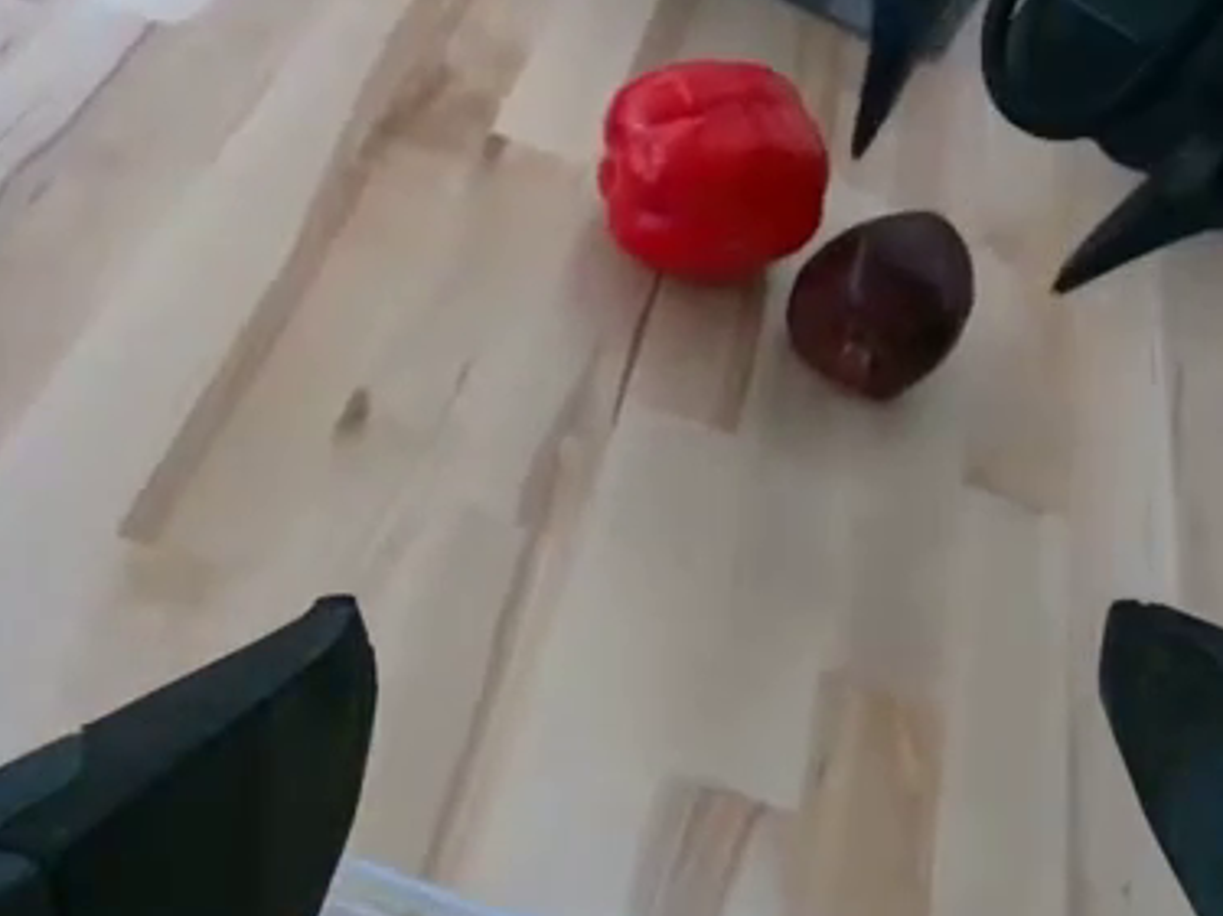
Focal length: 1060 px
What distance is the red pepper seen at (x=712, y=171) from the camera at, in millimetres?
~376mm
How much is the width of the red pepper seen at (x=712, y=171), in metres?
~0.085m
